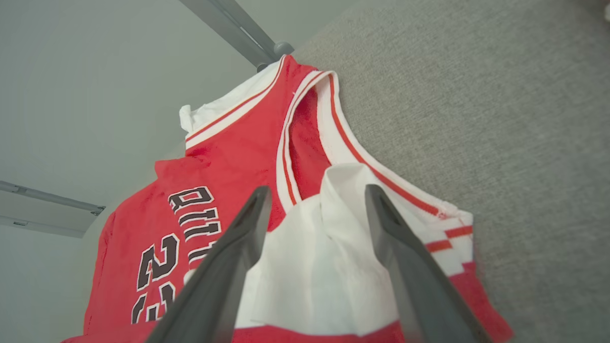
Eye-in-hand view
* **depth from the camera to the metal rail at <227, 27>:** 497 mm.
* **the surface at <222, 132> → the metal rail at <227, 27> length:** 365 mm.
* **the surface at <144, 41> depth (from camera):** 492 mm.
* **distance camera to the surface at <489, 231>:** 103 mm.
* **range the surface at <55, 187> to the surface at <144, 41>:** 691 mm.
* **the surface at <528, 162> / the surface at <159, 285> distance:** 281 mm.
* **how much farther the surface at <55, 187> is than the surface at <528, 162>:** 716 mm.
